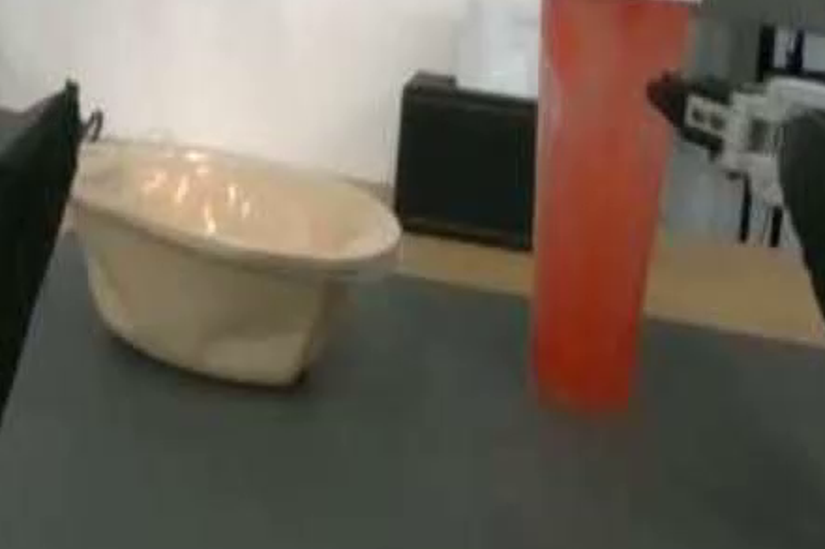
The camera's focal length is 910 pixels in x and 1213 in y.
depth reading for the cup (inches)	18.4
the bowl est. width (inches)	5.7
